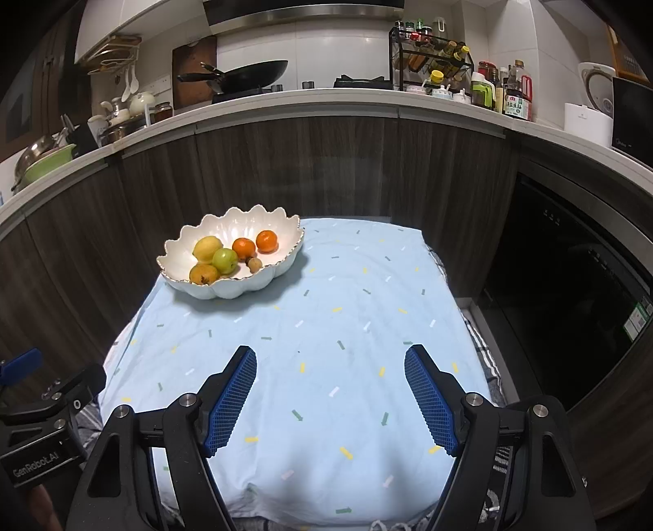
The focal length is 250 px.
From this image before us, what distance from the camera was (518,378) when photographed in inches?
22.99

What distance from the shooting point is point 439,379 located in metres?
0.09

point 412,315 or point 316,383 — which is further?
point 412,315

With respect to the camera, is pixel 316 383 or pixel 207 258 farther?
pixel 207 258

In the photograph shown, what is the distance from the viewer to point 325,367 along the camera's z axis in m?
0.29

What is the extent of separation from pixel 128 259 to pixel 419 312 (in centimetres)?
100.1

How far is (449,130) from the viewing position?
0.56 metres

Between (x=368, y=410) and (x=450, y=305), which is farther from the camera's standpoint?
(x=450, y=305)

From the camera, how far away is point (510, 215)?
63.9cm

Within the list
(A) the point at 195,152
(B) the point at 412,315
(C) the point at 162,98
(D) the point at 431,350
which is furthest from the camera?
(C) the point at 162,98

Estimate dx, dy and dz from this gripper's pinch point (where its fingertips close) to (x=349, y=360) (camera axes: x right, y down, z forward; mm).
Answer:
(23, 60, 172)

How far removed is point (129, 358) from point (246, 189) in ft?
1.89

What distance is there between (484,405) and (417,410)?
203 millimetres

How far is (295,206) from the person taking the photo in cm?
73.3

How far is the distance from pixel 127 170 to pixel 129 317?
55.4cm

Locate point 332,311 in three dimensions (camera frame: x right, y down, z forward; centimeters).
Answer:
(0.3, 4.3, 37.1)

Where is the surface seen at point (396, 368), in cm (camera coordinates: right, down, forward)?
(8.1, 10.5, 28.6)

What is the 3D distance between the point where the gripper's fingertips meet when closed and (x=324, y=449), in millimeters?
153

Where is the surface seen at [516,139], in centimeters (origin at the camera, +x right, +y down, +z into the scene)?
(57.4, -43.8, 52.0)

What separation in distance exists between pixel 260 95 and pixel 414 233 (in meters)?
0.52

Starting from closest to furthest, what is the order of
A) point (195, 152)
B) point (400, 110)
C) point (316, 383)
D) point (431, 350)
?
point (316, 383), point (431, 350), point (400, 110), point (195, 152)

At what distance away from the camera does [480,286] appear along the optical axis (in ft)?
2.80

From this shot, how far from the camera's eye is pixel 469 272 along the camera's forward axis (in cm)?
85.9

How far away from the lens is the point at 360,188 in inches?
27.24

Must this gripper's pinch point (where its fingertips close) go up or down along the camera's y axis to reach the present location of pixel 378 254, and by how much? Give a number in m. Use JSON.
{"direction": "up", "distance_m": 0.090}

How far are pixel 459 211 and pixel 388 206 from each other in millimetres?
241

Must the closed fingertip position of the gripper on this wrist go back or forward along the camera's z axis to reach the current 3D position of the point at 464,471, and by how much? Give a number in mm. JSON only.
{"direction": "back", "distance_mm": 86}
